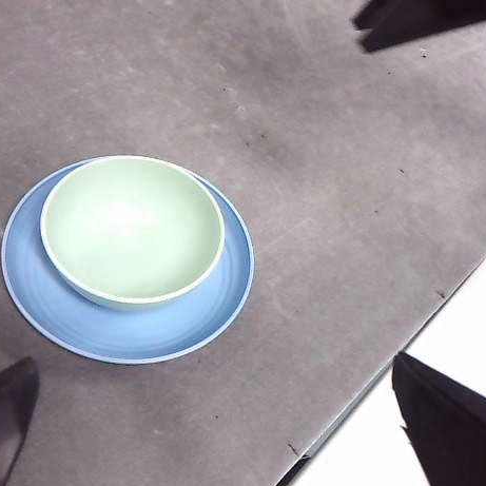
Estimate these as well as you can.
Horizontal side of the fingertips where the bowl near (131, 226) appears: left
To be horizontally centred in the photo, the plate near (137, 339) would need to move right.
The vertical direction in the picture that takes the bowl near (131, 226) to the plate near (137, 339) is down.
